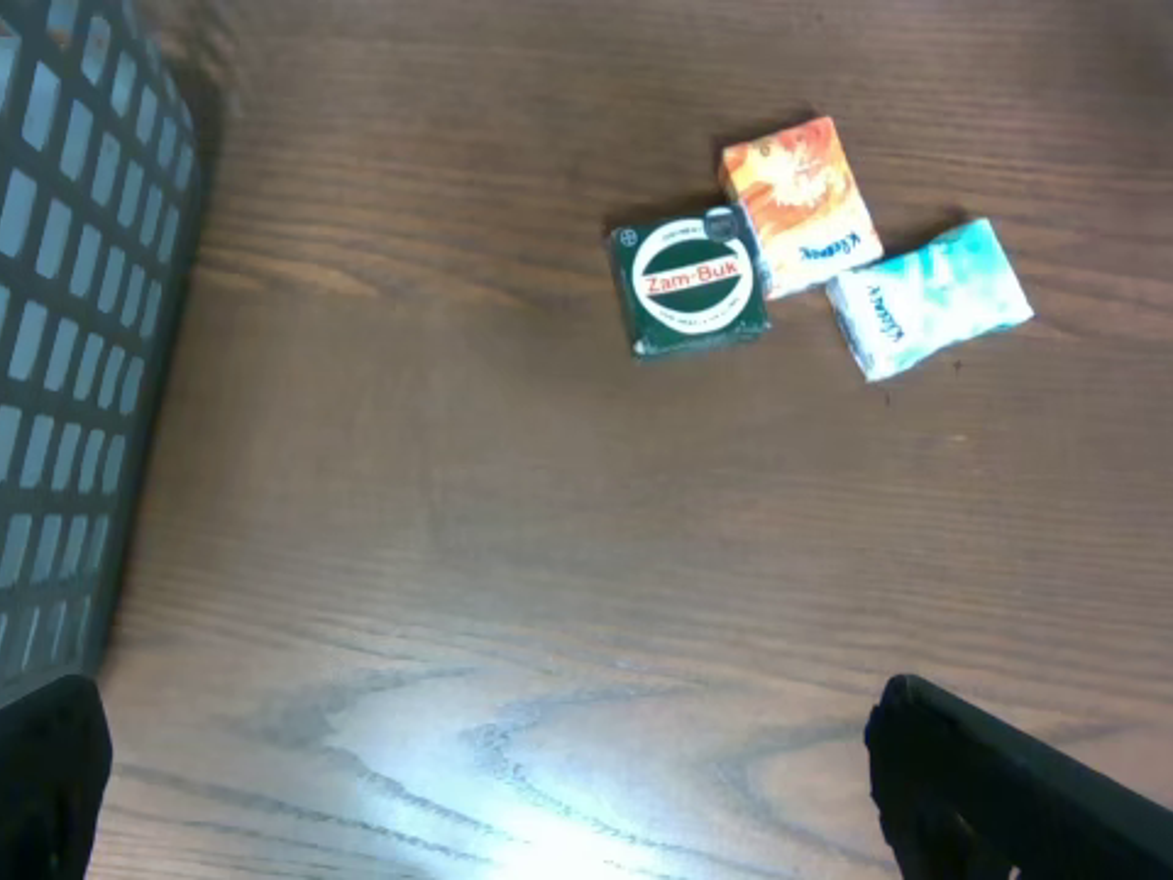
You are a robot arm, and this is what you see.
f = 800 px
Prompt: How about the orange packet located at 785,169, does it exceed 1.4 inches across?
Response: yes

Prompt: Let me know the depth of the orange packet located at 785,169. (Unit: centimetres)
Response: 37.2

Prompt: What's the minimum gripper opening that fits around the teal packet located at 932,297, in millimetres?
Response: 45

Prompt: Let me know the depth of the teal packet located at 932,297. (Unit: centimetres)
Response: 35.4

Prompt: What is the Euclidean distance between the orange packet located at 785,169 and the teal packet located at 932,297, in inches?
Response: 3.5

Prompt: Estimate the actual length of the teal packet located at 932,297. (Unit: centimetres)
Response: 7.7

